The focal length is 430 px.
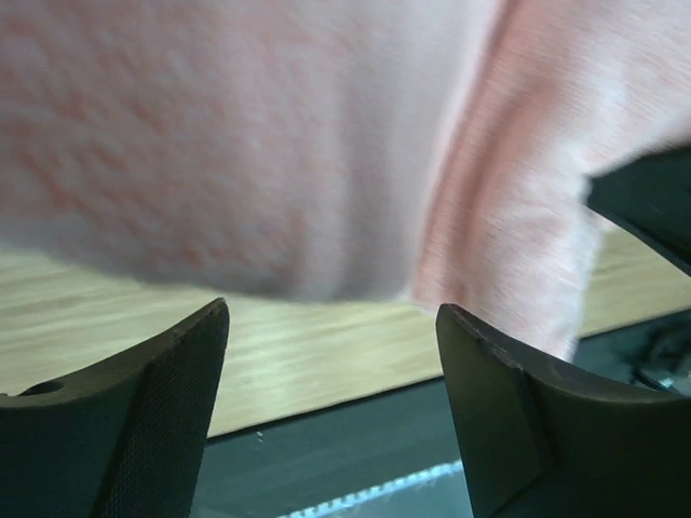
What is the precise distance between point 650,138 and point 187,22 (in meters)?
0.159

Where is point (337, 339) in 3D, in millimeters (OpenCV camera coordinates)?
(-5, 44, 240)

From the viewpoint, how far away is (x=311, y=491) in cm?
31.3

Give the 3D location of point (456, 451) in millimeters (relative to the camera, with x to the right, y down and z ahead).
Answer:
(91, 158, 351)

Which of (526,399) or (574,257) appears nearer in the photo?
(526,399)

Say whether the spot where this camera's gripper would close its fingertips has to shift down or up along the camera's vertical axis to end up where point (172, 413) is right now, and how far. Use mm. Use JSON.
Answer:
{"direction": "down", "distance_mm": 17}

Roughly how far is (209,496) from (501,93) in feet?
0.953

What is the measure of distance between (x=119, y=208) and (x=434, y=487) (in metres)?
0.347

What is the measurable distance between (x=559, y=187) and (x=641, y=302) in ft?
0.772

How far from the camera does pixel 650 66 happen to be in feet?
0.446

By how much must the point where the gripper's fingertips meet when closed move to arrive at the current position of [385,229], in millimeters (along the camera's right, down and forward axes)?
(22, -34, 55)

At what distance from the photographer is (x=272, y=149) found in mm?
169

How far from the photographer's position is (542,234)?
15.7 centimetres

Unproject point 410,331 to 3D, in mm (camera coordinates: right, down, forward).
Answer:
(39, 43, 256)

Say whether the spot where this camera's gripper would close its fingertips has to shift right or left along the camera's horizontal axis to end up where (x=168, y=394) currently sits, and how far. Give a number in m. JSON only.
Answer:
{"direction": "left", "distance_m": 0.037}

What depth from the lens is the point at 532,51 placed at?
0.490 feet

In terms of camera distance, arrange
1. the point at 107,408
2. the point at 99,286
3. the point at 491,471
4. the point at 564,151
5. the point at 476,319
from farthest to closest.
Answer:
the point at 99,286 → the point at 564,151 → the point at 476,319 → the point at 491,471 → the point at 107,408

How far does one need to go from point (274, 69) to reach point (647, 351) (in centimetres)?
37.8

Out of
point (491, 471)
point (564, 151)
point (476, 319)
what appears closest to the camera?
point (491, 471)

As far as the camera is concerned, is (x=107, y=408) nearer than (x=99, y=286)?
Yes

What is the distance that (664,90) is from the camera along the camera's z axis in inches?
5.37

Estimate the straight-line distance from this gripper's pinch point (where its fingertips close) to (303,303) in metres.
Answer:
0.071

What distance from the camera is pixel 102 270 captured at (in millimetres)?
174

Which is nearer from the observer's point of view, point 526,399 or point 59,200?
point 526,399

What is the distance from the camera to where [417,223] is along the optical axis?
0.657ft

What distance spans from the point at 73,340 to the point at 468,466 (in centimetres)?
17.2

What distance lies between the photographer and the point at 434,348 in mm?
272
